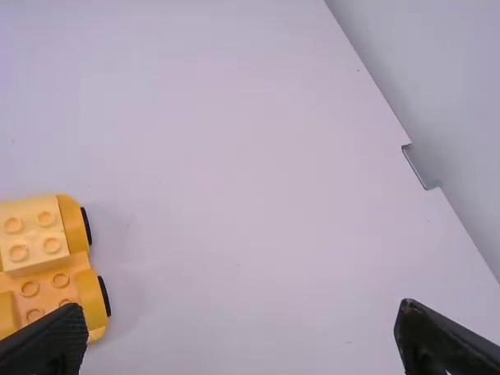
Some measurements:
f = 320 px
Query: Scanning the photo from its left edge to its right, does the centre come before or after the pale yellow block near (29, 224)?
Result: After.
Query: With col = 1 - int(2 * x / width), which index would the black wheel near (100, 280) get, column 0 or column 1?
Result: Column 1.
Query: Which side of the frame, right or left, is free of the black wheel?
Result: Right.
